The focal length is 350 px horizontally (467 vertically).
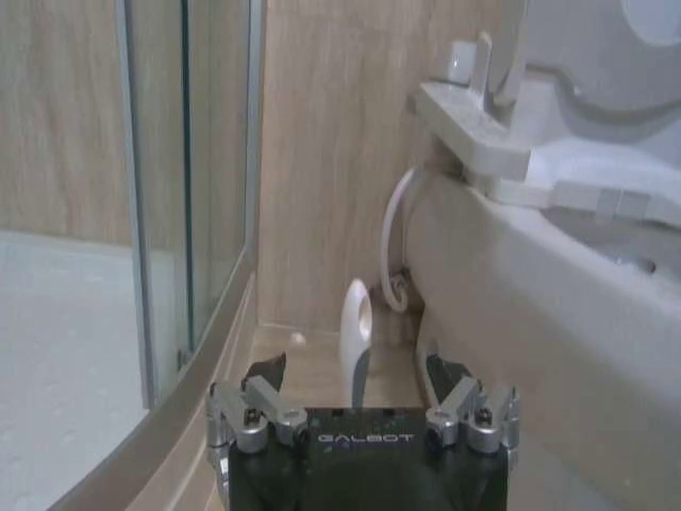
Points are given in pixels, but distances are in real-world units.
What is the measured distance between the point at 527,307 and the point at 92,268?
897 millimetres

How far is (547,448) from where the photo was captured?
41.8 centimetres

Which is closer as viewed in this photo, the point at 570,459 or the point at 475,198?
the point at 570,459

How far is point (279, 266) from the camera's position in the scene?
823mm

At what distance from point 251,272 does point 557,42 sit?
0.667m

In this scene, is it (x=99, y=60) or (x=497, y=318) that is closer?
(x=497, y=318)

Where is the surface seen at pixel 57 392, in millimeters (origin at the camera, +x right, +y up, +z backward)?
(-469, -165, -564)

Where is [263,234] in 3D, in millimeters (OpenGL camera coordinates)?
(-187, 42, -806)

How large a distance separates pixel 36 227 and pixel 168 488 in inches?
26.96

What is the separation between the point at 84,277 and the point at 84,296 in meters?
0.062

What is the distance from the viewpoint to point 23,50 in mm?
735

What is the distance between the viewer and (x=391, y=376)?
2.847ft

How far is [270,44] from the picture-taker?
729mm

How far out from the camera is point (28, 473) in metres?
0.469

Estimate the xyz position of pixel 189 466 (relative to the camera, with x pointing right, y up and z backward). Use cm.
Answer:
(-23.0, -23.5, -51.5)

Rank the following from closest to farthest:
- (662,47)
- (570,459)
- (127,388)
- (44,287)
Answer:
(570,459), (662,47), (127,388), (44,287)

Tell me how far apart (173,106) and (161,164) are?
0.057m

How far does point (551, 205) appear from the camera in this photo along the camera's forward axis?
47.9cm

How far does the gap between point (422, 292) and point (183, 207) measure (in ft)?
1.507

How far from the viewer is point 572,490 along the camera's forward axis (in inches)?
15.28

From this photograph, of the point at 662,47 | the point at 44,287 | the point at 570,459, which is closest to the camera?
the point at 570,459

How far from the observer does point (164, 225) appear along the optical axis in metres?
0.452

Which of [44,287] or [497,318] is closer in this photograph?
[497,318]
